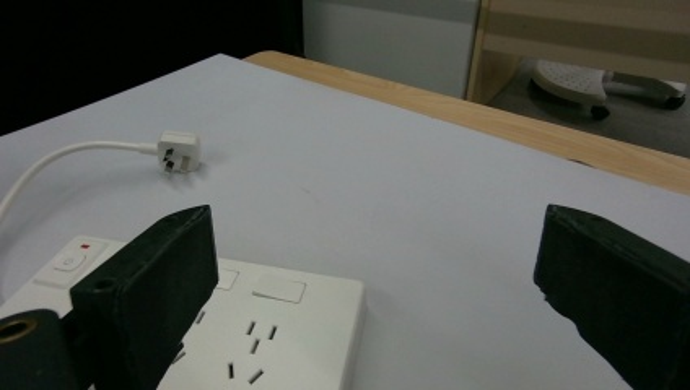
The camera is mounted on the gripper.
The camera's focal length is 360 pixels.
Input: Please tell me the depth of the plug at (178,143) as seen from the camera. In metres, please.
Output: 0.32 m
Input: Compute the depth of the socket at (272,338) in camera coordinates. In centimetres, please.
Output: 18 cm
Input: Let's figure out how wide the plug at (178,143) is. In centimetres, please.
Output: 4 cm
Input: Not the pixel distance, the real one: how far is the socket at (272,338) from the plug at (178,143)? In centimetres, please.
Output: 22 cm
